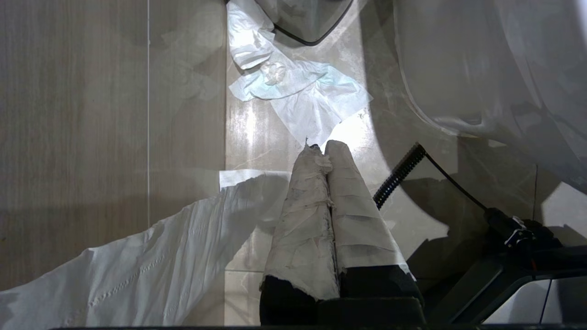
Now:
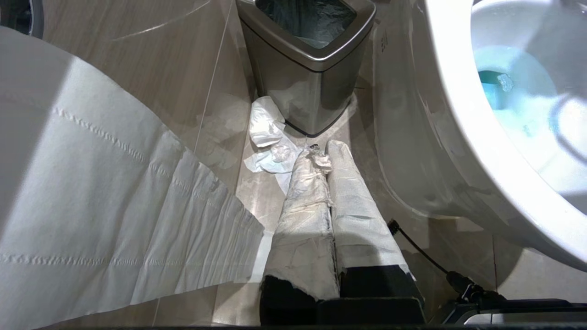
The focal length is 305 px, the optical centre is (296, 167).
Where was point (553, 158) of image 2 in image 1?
out of view
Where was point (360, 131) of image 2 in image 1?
[375, 29]
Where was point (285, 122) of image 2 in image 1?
[274, 27]
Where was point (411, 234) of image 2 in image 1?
[438, 158]
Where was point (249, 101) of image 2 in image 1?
[222, 1]
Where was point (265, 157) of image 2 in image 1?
[255, 80]
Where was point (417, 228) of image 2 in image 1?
[445, 151]
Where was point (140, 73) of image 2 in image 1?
out of view
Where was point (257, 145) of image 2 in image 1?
[242, 66]
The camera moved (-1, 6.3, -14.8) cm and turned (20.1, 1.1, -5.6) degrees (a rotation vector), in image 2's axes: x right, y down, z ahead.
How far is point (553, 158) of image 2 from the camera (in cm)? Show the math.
Same point in image 1: out of view, so can't triangulate
Depth by eye ≈ 46.8 cm
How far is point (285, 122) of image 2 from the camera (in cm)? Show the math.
Same point in image 1: (274, 27)
Lens distortion: small
Corrected for the turn = (274, 27) rotated by (-20.1, -1.1, 5.6) degrees = (278, 141)
Shift in y = 141 - 122 = 19 px
Pixels from centre = 141 - 167 = -26 px
Depth = (focal length * move down - pixels from centre * move ahead) / shift = (305 * 6.3 - (-26) * (-14.8)) / 19 = (1921.5 - 384.8) / 19 = 1536.7 / 19 = 80.9 cm
